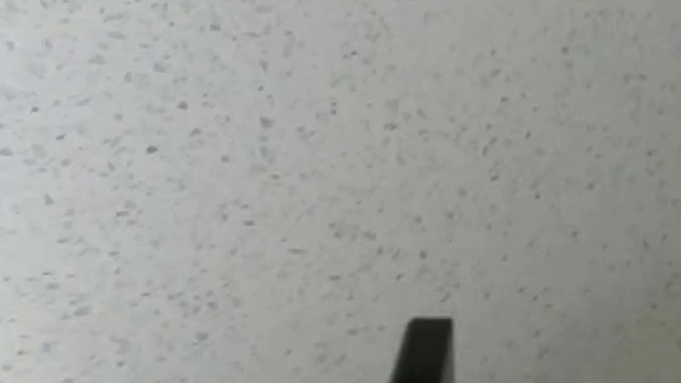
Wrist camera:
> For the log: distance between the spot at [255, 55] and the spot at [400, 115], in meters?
Somewhere around 0.054 meters.
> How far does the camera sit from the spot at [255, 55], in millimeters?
Depth: 341 millimeters.
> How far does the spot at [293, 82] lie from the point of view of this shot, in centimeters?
Approximately 34.5 centimeters.
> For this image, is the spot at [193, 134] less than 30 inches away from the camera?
Yes.
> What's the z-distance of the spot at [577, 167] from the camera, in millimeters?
Close to 361 millimeters.
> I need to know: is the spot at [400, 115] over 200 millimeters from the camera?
Yes.
